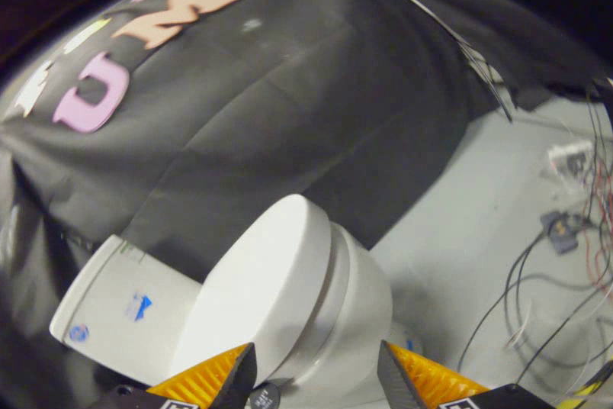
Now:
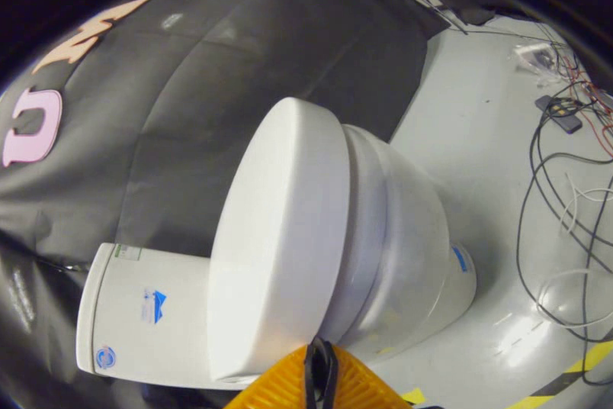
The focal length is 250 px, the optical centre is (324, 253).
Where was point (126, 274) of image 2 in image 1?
[125, 271]
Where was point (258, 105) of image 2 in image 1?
[287, 162]
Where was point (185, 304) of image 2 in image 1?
[164, 316]
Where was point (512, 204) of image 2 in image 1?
[475, 313]
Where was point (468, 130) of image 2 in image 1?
[465, 233]
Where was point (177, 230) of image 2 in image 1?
[180, 246]
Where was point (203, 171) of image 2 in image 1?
[222, 205]
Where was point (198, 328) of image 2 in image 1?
[167, 340]
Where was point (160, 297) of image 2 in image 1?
[147, 302]
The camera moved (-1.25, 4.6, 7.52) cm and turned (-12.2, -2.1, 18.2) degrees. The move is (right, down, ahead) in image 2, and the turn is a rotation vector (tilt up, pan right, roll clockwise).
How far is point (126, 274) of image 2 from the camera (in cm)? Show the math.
Same point in image 1: (125, 271)
Lens distortion: too large to triangulate
Estimated depth ≈ 40.9 cm
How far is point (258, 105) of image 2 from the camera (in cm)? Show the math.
Same point in image 1: (287, 162)
Lens distortion: too large to triangulate
Estimated depth ≈ 50.2 cm
